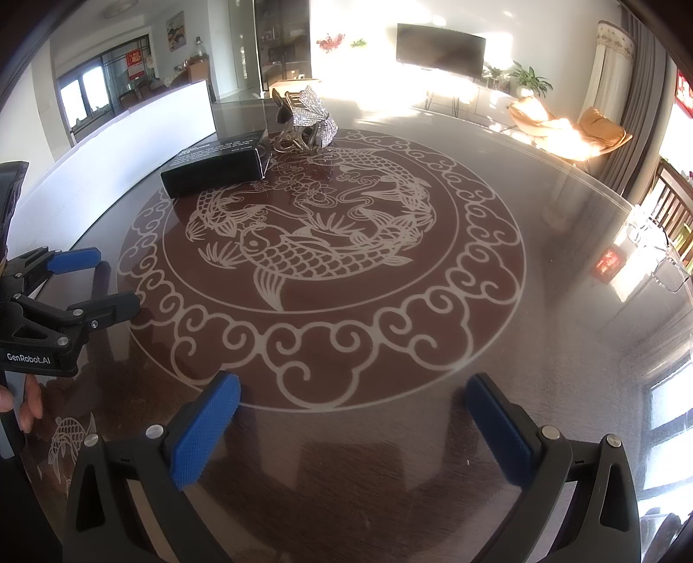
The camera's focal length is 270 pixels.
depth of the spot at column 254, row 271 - 14.9 centimeters
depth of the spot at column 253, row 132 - 21.1 centimeters
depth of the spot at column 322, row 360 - 11.8 centimeters
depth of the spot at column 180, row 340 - 12.2 centimeters
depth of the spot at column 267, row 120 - 34.2 centimeters
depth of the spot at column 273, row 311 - 13.3 centimeters
